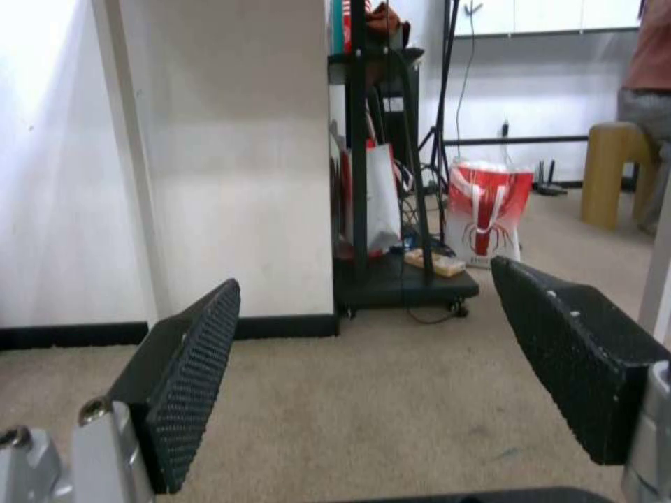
Estimate the true distance between point (72, 241) and point (280, 65). (Unit: cm) A rough figure will do. Leave out the unit.
66
Estimate the true distance between point (472, 123) and point (486, 144). (Unit: cm) A rough figure will do. Leave out the unit.
25
Estimate the true distance between point (91, 265) and point (637, 156). (Unit: cm) A rough figure will do. Leave out the unit.
237
